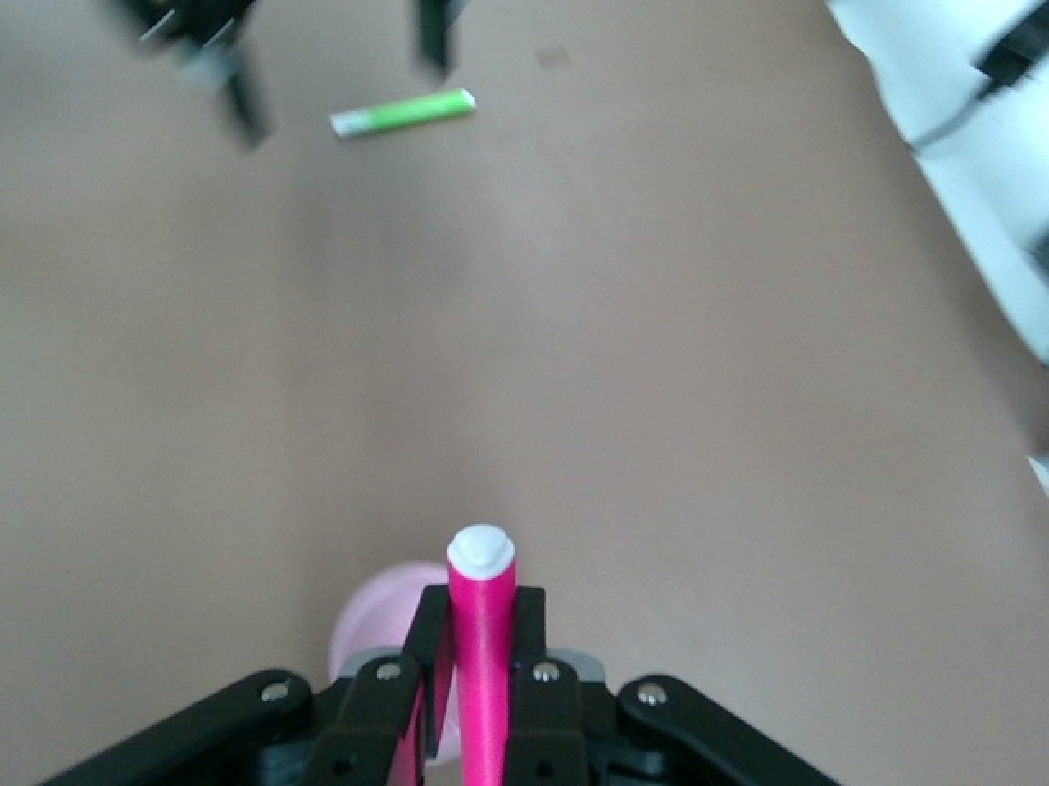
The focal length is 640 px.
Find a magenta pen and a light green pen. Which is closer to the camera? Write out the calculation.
Magenta pen: pixel (482, 569), depth ≈ 14.3 cm
Light green pen: pixel (456, 102), depth ≈ 59.6 cm
Compare the depths: 14.3 < 59.6
Closer to the camera: magenta pen
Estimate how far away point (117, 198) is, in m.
0.576
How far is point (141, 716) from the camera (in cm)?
39.9
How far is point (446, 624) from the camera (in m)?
0.146
